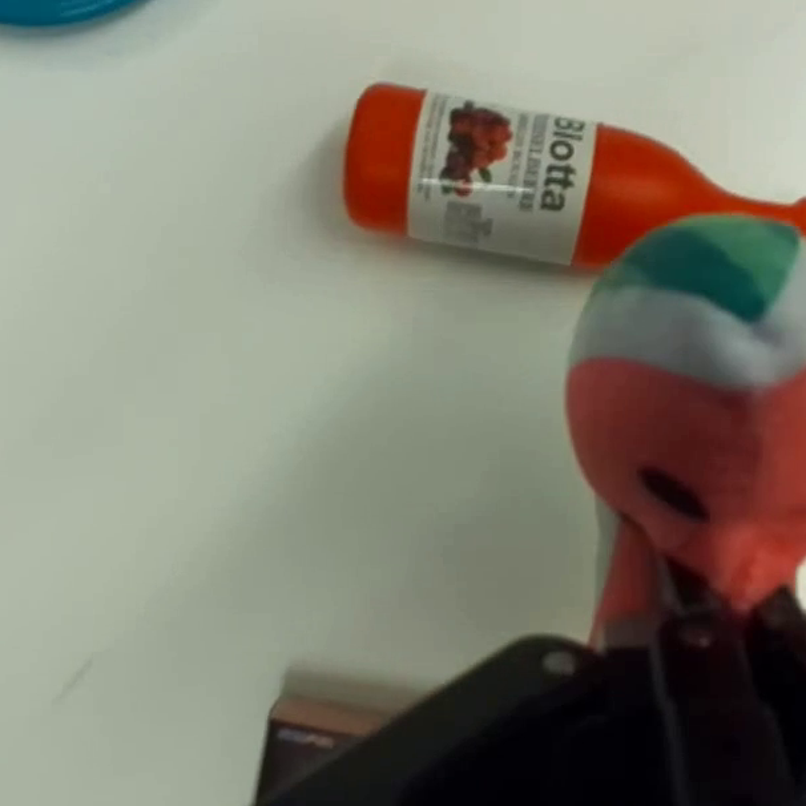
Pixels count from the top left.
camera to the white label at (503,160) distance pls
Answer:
21.2 cm
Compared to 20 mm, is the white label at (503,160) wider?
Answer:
yes
